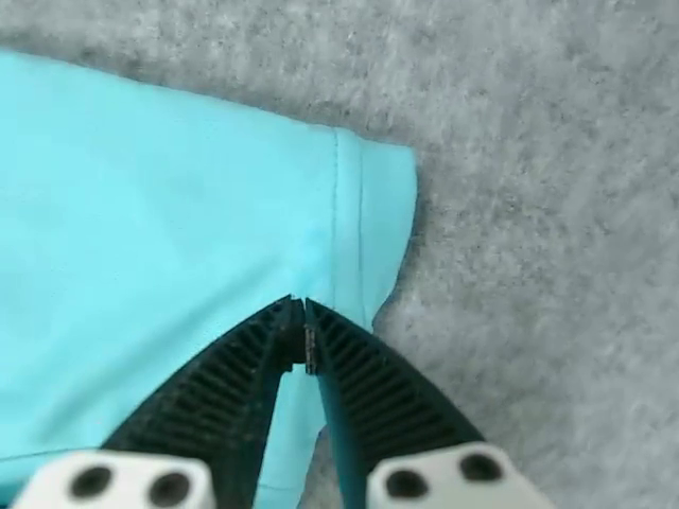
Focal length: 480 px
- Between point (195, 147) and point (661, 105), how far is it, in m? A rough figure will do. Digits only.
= 0.16
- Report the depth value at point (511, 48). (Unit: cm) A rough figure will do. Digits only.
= 16
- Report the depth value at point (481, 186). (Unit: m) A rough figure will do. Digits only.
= 0.17
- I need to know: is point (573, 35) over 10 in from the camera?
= nope
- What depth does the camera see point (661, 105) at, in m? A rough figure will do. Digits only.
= 0.17
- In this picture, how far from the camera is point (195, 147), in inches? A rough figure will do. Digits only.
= 6
